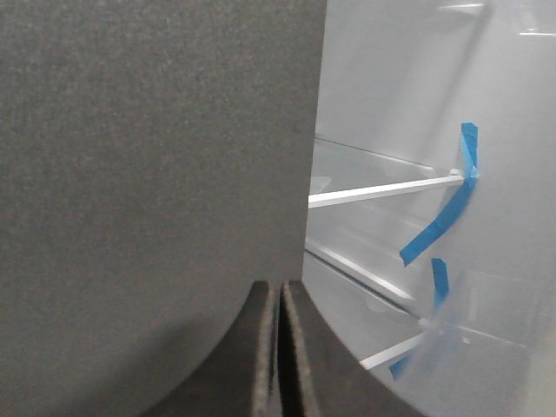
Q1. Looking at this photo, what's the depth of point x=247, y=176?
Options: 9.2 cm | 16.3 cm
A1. 16.3 cm

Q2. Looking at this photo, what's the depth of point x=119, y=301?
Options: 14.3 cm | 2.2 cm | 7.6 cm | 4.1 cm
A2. 14.3 cm

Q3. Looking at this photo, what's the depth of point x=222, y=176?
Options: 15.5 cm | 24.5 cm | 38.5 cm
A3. 15.5 cm

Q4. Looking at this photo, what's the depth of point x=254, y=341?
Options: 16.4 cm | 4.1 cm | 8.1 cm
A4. 8.1 cm

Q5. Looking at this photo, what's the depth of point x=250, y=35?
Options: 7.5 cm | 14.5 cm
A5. 14.5 cm

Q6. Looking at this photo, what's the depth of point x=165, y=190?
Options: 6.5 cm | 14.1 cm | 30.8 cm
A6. 14.1 cm

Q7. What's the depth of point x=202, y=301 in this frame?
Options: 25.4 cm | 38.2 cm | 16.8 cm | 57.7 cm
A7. 16.8 cm

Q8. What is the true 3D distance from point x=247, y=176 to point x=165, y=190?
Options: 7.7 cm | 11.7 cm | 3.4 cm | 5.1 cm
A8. 3.4 cm

